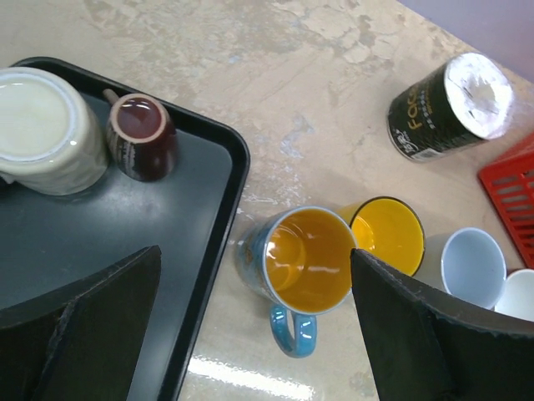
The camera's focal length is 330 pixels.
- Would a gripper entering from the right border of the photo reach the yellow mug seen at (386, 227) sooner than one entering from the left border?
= yes
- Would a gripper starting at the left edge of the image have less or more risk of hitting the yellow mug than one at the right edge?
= less
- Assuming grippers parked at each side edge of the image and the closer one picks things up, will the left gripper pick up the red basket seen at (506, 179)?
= no
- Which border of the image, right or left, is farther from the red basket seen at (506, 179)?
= left
